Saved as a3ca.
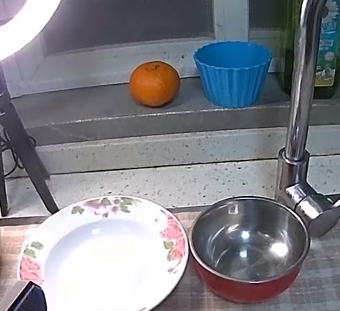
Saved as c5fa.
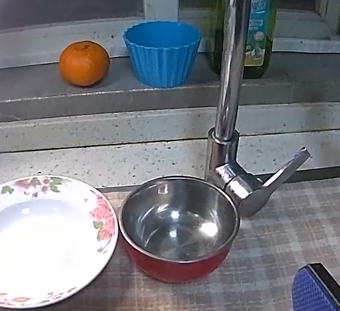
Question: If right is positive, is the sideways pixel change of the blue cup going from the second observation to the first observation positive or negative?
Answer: positive

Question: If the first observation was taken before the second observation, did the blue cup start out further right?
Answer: yes

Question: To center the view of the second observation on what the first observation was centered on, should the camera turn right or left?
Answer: left

